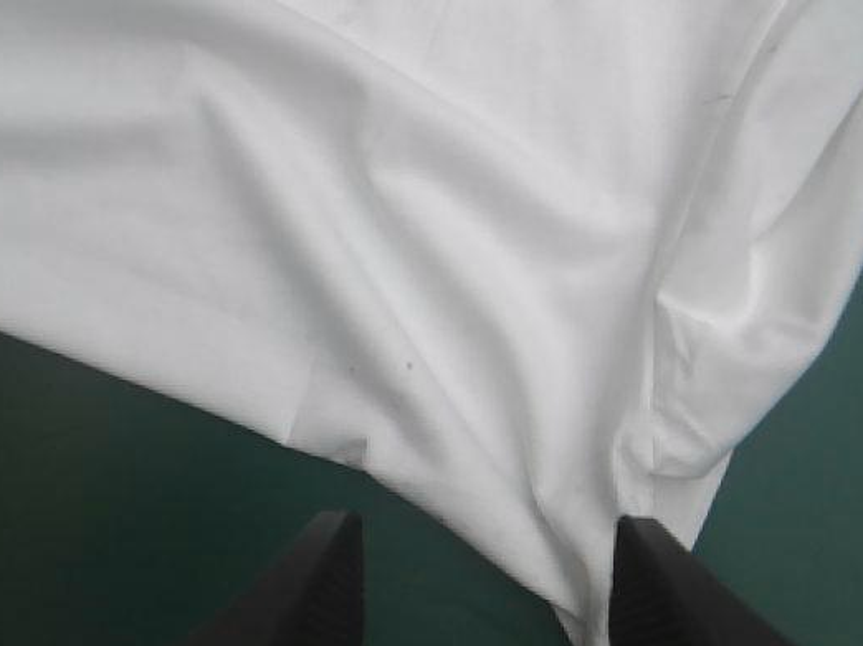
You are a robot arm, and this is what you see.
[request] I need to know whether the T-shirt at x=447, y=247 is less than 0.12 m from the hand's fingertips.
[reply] no
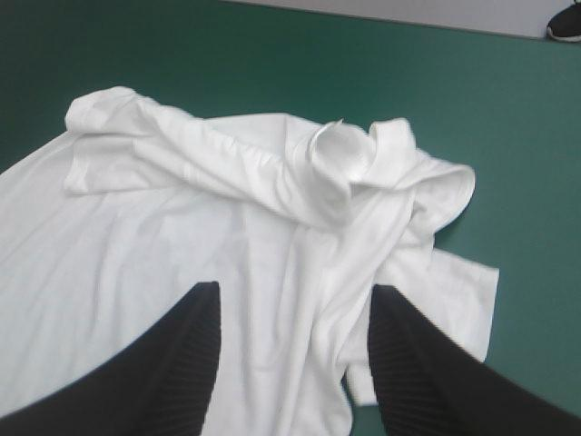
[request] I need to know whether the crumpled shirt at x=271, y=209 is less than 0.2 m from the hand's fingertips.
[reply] no
